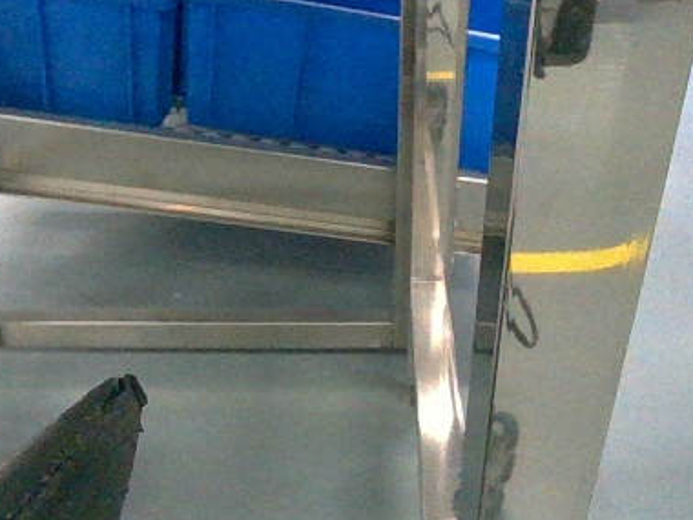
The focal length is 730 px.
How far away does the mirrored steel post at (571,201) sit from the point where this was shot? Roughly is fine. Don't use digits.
eighteen centimetres
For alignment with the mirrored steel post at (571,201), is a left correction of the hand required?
no
